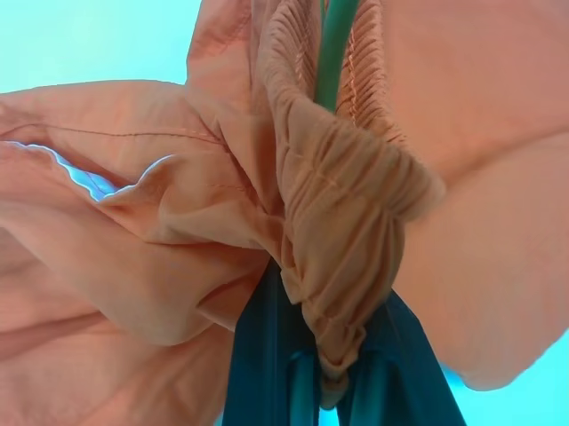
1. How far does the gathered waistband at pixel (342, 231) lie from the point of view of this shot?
5.9 cm.
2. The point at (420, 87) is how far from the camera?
16.1 cm.
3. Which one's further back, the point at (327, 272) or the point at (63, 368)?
The point at (63, 368).
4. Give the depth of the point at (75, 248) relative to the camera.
9.5 cm.
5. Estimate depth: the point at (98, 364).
10.2 cm.
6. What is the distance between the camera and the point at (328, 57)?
8.4 cm.
